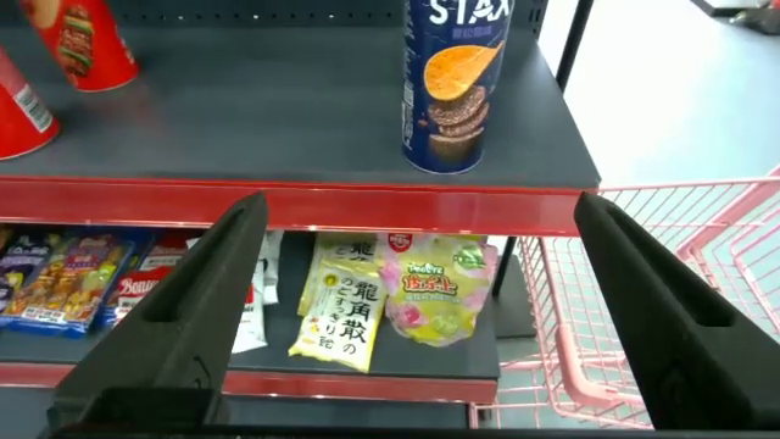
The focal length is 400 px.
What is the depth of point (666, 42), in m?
2.63
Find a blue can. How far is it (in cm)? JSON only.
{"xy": [456, 28], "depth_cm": 22.6}
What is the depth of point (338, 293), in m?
0.69
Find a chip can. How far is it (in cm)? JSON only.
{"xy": [74, 23], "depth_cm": 36.2}
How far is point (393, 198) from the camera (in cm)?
31.0
